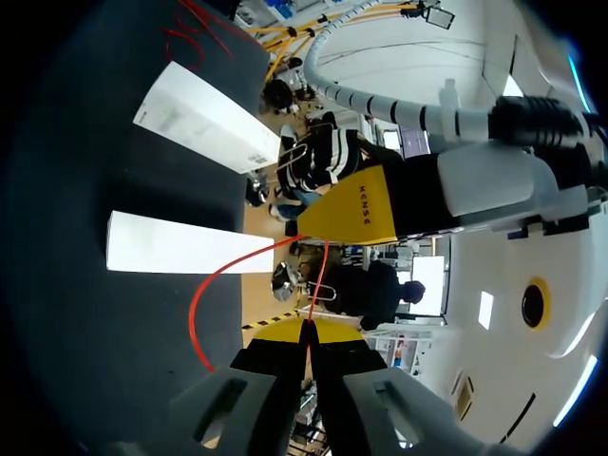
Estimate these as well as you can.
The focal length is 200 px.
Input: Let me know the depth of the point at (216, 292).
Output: ~36.3 cm
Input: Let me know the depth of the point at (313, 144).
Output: ~104.8 cm
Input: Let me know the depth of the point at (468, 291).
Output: ~317.4 cm
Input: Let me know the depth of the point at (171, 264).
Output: ~19.3 cm
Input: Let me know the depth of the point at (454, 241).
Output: ~436.7 cm
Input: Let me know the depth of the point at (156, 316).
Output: ~24.2 cm
